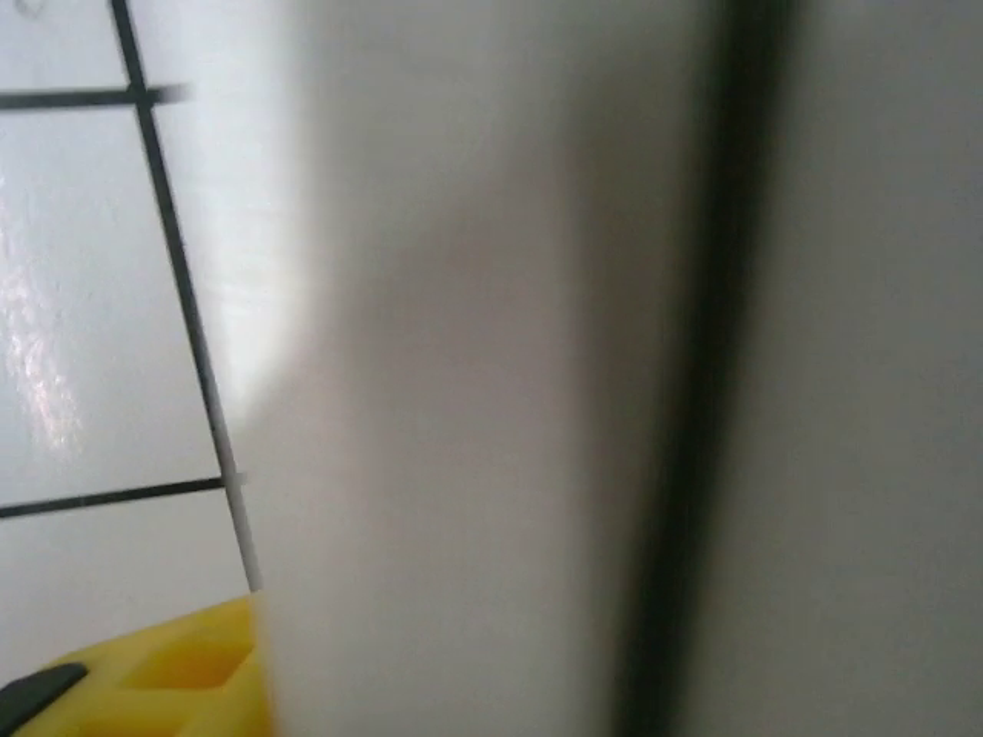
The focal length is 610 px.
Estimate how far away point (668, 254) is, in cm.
17.3
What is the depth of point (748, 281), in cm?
17.9
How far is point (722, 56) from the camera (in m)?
0.157
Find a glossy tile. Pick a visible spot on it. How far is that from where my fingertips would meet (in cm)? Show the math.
Where the fingertips would meet: at (504, 598), depth ≈ 9.3 cm
Glossy tile: at (100, 399), depth ≈ 15.7 cm
Forward = object depth - fingertip depth = 15.7 - 9.3 = 6.4 cm
Right of the fingertips ≈ -10.4 cm
Down from the fingertips ≈ -2.8 cm
Total distance = sqrt(forward^2 + right^2 + down^2) = sqrt(6.4^2 + (-10.4)^2 + (-2.8)^2) = 12.5 cm
